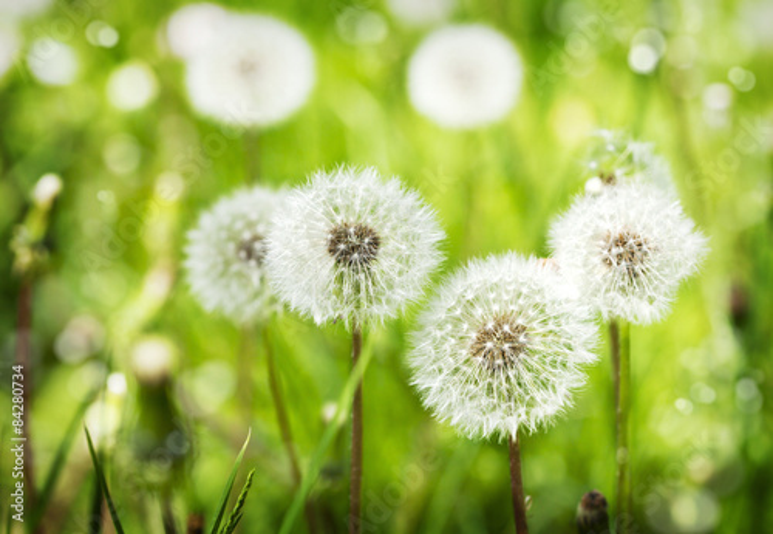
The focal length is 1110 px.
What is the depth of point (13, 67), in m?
0.526
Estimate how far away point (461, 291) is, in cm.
25.1
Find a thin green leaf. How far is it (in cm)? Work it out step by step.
Location: (59, 462)
Opposite edges: (31, 531), (88, 393)
Span in pixels = √((88 − 31)² + (531 − 393)²) = 149 px
True span ≈ 3.7 cm
Depth = focal length × true span / span in pixels = 1110 × 3.7 / 149 = 27.6 cm
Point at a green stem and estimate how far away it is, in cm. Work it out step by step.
Location: (622, 421)
Opposite edges: (620, 321), (625, 533)
Span in pixels = √((625 − 620)² + (533 − 321)²) = 212 px
True span ≈ 4.9 cm
Depth = focal length × true span / span in pixels = 1110 × 4.9 / 212 = 25.7 cm
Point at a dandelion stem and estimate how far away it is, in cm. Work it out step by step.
Location: (28, 378)
Opposite edges: (25, 276), (31, 505)
Span in pixels = √((31 − 25)² + (505 − 276)²) = 229 px
True span ≈ 6.7 cm
Depth = focal length × true span / span in pixels = 1110 × 6.7 / 229 = 32.5 cm
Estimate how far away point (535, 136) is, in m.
0.493
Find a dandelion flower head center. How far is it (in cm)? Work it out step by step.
Location: (500, 344)
Opposite edges: (476, 361), (523, 324)
Span in pixels = √((523 − 476)² + (361 − 324)²) = 60 px
True span ≈ 1.3 cm
Depth = focal length × true span / span in pixels = 1110 × 1.3 / 60 = 24.1 cm
